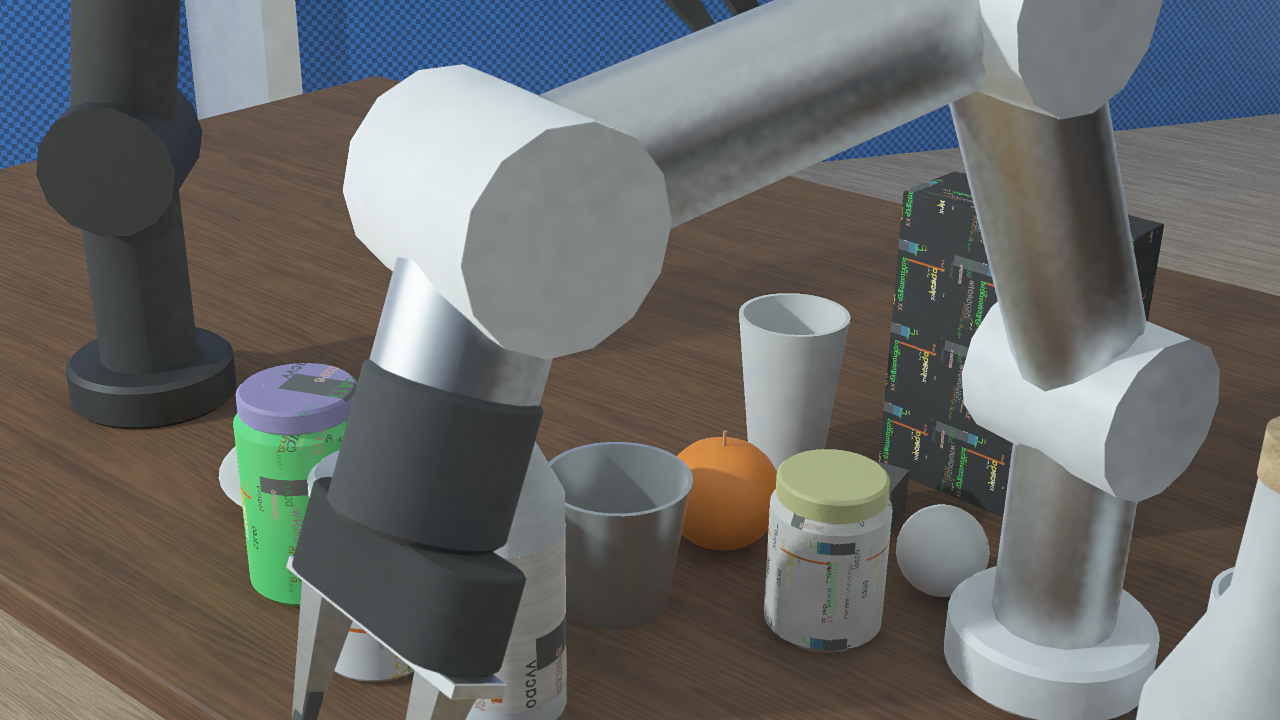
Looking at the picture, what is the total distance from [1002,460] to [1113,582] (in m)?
0.200

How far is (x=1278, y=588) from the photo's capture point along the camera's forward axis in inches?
19.85

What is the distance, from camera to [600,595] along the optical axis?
0.894 metres

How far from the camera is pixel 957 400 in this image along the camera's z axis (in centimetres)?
103.1

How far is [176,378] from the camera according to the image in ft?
3.719

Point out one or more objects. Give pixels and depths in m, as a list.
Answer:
- cup [791,370]: 1.046 m
- jar [827,550]: 0.855 m

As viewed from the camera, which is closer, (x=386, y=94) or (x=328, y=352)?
(x=386, y=94)

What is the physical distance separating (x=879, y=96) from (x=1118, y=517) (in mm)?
316

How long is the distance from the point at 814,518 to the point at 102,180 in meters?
0.559

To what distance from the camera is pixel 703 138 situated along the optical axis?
579 millimetres

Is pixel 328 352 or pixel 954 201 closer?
pixel 954 201

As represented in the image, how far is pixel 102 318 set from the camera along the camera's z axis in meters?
1.127

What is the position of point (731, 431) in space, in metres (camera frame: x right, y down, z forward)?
(0.069, 0.054, 1.144)

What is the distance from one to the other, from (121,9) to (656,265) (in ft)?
1.998

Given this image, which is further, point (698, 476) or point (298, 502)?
point (698, 476)

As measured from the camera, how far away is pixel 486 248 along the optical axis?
0.529 meters

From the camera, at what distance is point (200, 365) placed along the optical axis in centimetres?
115.5

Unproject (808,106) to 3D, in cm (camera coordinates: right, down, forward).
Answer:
(6.6, -9.9, 59.5)
